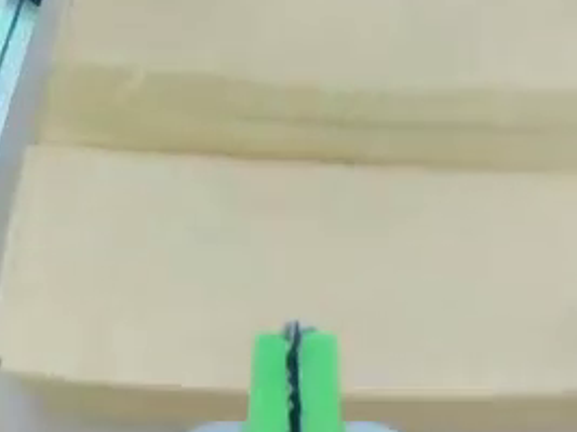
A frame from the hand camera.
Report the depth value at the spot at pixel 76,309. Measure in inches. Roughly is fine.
12 inches.
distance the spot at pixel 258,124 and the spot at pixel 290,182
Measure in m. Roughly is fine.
0.03 meters.
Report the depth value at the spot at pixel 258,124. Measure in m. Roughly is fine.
0.35 meters.
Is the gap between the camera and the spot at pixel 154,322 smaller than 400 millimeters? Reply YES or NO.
YES.
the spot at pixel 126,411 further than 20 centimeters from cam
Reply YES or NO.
YES.
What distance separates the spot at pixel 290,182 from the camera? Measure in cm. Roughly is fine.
34 centimeters.
